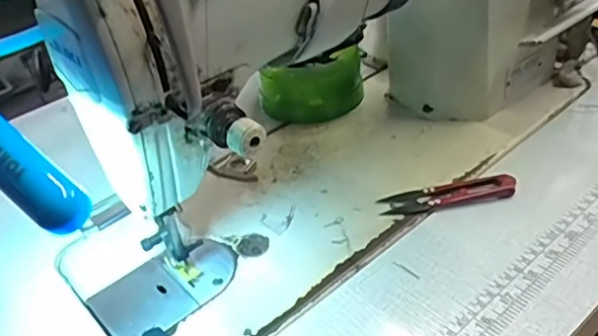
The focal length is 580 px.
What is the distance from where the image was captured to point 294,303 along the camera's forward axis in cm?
37.6

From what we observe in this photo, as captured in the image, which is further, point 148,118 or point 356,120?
point 356,120

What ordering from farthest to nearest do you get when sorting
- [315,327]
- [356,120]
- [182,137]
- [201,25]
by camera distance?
[356,120] → [315,327] → [182,137] → [201,25]

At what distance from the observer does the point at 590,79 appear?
557 mm

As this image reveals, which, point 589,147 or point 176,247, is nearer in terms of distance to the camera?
point 176,247

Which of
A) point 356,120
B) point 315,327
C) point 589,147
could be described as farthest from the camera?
point 356,120

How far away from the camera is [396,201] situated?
44.4 cm

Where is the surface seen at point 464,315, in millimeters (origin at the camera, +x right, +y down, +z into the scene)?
(101, 90, 355)

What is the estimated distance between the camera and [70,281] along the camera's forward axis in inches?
16.33

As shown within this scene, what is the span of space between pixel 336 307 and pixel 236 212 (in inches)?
4.74

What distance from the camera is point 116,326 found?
14.89 inches

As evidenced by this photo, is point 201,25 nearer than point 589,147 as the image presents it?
Yes

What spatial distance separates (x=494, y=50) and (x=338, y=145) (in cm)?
15.2

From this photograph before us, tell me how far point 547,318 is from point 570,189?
0.402ft

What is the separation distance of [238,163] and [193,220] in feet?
0.24

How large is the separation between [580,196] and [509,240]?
2.90 inches

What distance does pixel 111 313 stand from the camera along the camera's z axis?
387mm

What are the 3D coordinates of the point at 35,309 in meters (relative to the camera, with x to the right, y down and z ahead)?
(-0.181, 0.097, 0.398)

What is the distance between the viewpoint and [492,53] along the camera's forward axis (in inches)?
18.98

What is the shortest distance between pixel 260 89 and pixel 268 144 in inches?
2.85

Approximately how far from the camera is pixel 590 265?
0.38 m

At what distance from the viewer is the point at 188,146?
33.3 cm

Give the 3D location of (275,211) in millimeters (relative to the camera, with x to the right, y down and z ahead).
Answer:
(-18, 34, 448)
